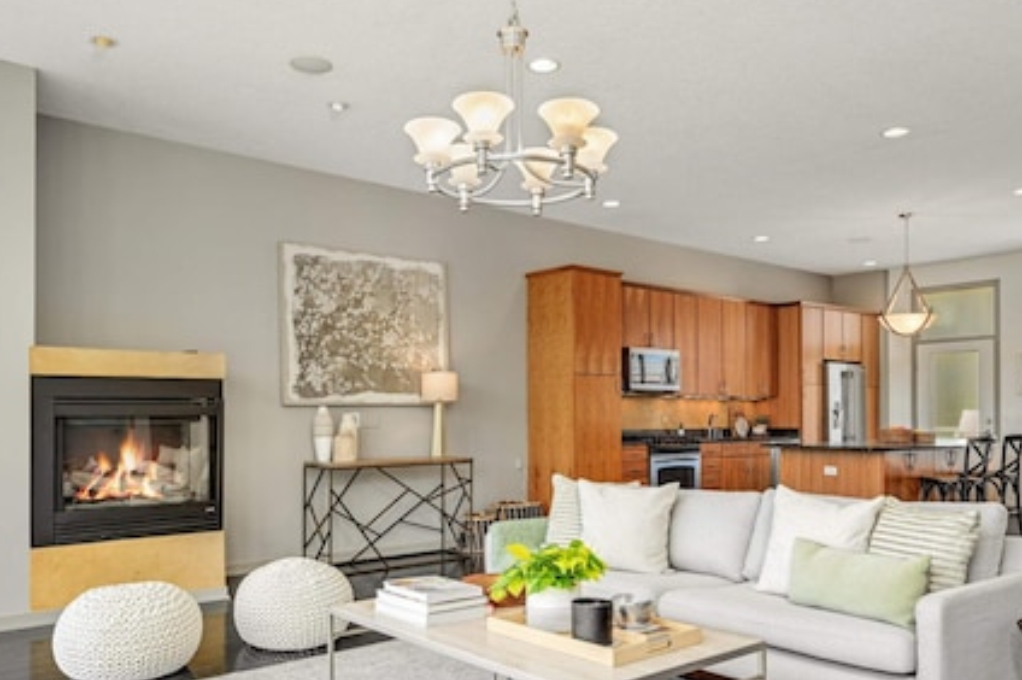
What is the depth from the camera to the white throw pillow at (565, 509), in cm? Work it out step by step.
Edge pixels: (569, 477), (562, 544)
Real size across the line of sight ≈ 34.7 cm
Size in pixels = √((569 - 562)² + (544 - 477)²) = 67 px
Focal length ≈ 860 px
Depth = focal length × real size / size in pixels = 860 × 34.7 / 67 = 445.4 cm
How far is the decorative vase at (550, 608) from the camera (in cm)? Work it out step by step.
Edge pixels: (525, 611), (571, 611)
Real size across the line of sight ≈ 14.6 cm
Size in pixels = 571 - 525 = 46 px
Depth = focal length × real size / size in pixels = 860 × 14.6 / 46 = 273.0 cm
